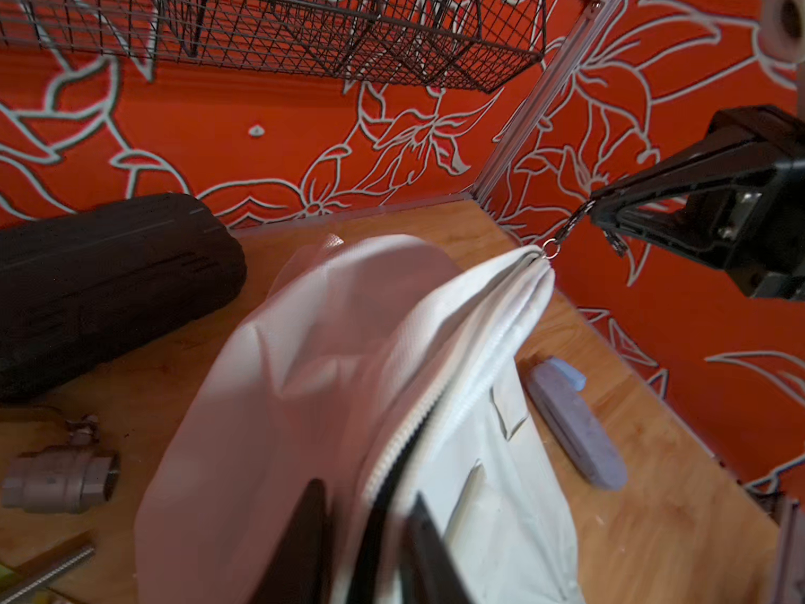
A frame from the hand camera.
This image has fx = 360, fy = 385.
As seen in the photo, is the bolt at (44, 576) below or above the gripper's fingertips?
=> below
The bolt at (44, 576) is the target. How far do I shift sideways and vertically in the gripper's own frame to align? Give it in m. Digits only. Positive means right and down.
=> (-0.220, 0.193)
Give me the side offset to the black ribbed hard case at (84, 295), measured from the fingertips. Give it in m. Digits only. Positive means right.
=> -0.244
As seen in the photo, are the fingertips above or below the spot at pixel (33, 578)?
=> above
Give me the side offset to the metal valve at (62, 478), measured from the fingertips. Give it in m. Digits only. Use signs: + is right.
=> -0.216
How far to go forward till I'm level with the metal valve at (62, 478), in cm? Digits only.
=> 11.8
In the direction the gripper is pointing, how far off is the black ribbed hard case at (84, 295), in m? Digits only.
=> 0.227
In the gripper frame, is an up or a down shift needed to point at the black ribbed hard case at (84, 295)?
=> down
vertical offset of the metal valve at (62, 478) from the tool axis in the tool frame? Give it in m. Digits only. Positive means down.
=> 0.144
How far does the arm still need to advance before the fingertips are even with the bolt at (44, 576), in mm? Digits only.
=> 82
